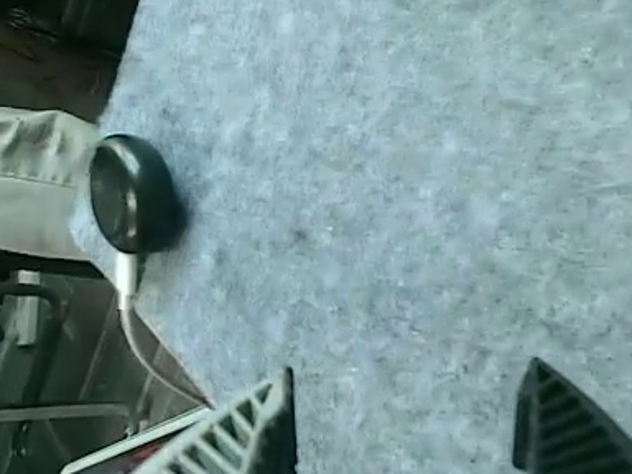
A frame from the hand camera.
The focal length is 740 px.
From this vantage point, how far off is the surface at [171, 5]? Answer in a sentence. It's about 278 mm away.
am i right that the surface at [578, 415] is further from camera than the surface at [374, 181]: No
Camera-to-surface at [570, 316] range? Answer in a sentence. The depth is 166 mm.
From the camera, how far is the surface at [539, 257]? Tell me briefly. 174 mm from the camera.
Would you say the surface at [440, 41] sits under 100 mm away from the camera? No
